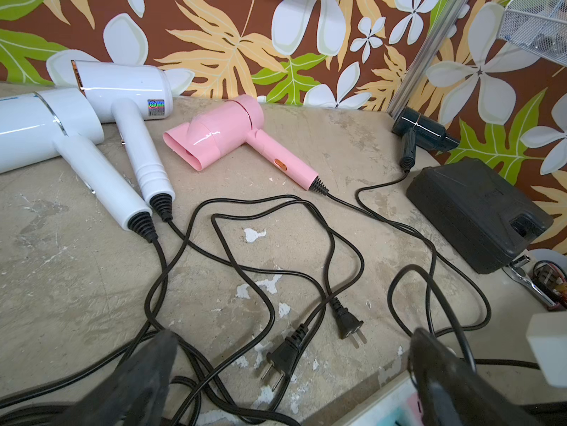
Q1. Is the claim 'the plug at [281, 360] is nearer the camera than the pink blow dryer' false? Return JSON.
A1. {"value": "no"}

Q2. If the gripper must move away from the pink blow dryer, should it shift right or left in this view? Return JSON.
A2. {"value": "right"}

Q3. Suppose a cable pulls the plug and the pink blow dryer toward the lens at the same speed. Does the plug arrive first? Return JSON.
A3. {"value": "yes"}

